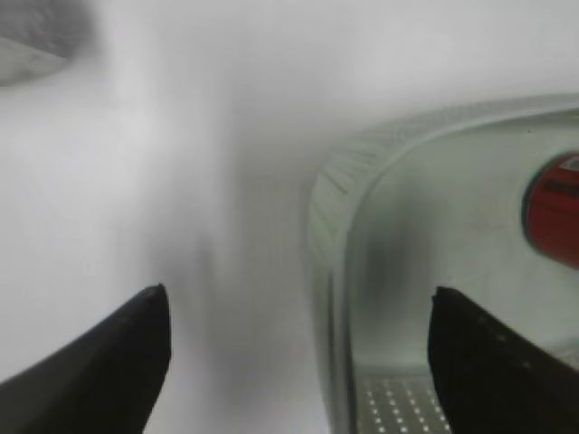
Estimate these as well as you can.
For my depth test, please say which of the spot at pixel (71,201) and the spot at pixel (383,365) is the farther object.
The spot at pixel (383,365).
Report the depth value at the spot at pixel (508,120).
19.2 cm.
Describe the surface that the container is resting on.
It is a smooth, whitish-grey surface with soft shadows and reflections.
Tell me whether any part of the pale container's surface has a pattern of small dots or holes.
Yes, it does.
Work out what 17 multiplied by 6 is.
17 multiplied by 6 is 102.
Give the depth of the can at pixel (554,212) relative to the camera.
18.8 cm.
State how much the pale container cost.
Can't tell from the photo.
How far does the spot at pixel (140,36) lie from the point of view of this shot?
16.7 cm.
